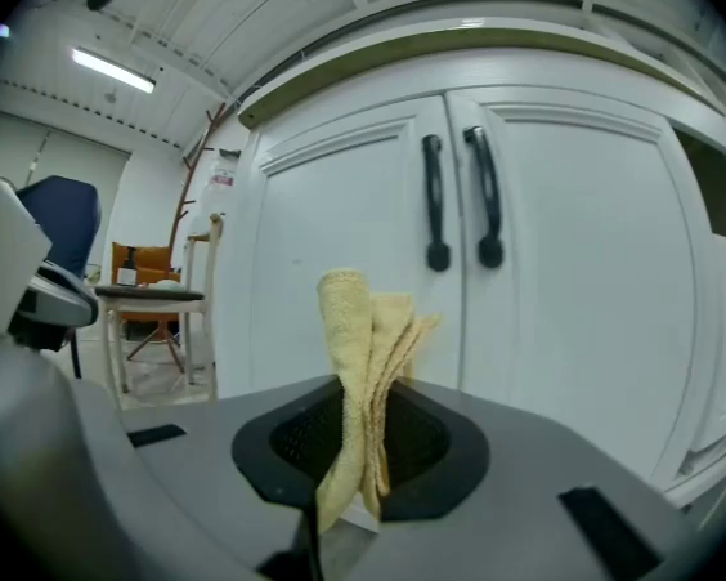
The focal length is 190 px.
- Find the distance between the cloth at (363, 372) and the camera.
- 95 millimeters
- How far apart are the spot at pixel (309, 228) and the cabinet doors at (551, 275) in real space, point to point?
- 221 millimeters
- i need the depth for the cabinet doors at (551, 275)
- 105 millimeters
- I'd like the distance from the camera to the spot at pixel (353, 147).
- 183 millimeters
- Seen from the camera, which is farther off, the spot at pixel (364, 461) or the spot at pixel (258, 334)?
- The spot at pixel (258, 334)
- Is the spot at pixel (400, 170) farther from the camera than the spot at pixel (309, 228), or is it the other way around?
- The spot at pixel (309, 228)
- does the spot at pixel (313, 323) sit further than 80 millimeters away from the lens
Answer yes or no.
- Yes
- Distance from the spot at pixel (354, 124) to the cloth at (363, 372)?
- 245 millimeters
